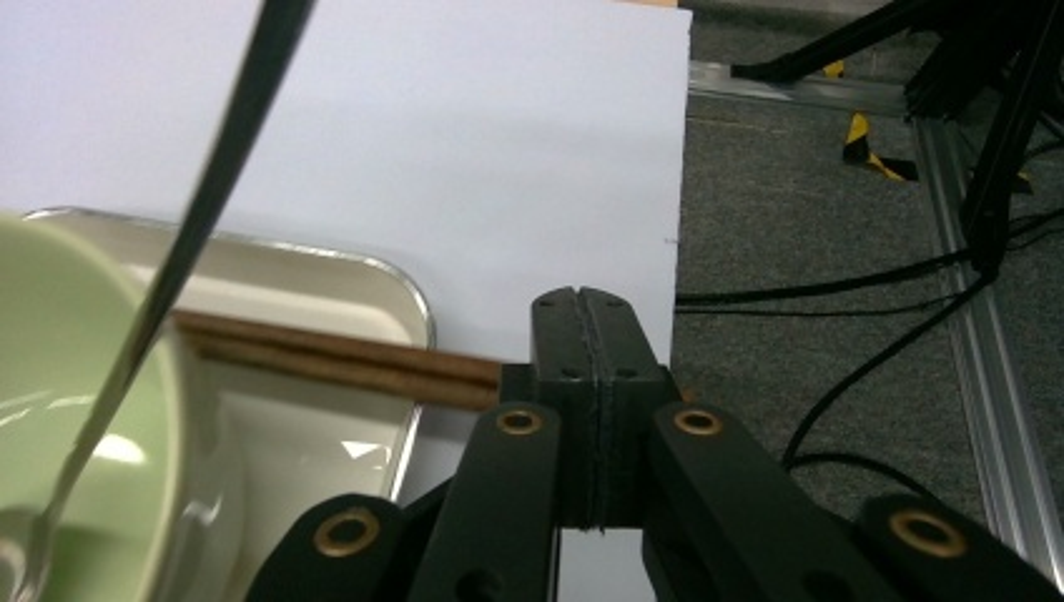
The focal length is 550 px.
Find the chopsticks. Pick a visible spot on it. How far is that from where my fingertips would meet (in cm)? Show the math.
Where the fingertips would meet: at (574, 332), depth ≈ 11.2 cm
Chopsticks: at (335, 359), depth ≈ 14.6 cm
Forward = object depth - fingertip depth = 14.6 - 11.2 = 3.4 cm
Right of the fingertips ≈ -6.1 cm
Down from the fingertips ≈ 0.9 cm
Distance = √(forward² + right² + down²) = √(3.4² + (-6.1)² + 0.9²) = 7.0 cm
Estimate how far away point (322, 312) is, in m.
0.168
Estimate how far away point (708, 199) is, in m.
0.965
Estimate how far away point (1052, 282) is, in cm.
88.3
